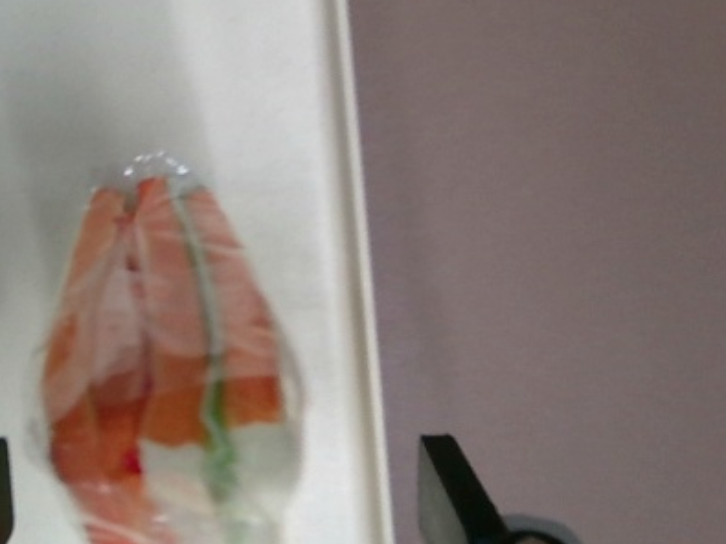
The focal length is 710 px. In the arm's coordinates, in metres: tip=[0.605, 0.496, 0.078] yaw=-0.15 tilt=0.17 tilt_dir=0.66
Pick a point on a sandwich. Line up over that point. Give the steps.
Sandwich: pixel (162, 403)
Spot straight below the gripper: (220, 444)
Gap right in the picture ≈ -0.013 m
Gap up in the picture ≈ 0.009 m
Picture right, in the arm's axes = (cos(yaw), sin(yaw)) = (cos(-0.15), sin(-0.15)) = (0.989, -0.149)
Picture up, in the arm's axes = (-sin(yaw), cos(yaw)) = (0.149, 0.989)
Move = gap right × picture right + gap up × picture up = -0.013 × (0.989, -0.149) + 0.009 × (0.149, 0.989) = (-0.012, 0.011) m
Goal = tip + move = (0.605, 0.496) + (-0.012, 0.011) = (0.593, 0.507) m
Length of the move = √((-0.012)² + 0.011²) = 0.016 m
Lined up to begin with (within 0.02 m)? 0.016 < 0.02, so yes
